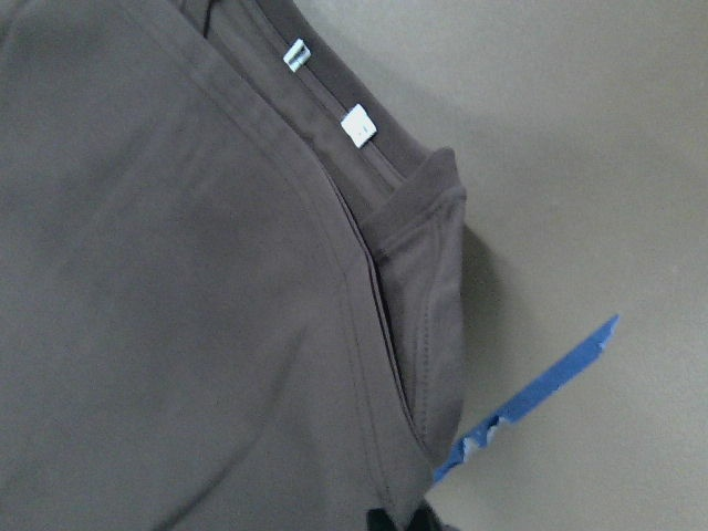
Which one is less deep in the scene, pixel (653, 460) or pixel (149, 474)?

pixel (653, 460)

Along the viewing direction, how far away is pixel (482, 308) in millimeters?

237 millimeters

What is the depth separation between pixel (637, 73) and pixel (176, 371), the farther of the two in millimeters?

54 millimeters

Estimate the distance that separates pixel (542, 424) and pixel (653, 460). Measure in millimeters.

48 millimeters

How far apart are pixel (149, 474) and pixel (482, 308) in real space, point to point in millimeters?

191 millimeters

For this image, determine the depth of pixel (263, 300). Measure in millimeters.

247 millimeters

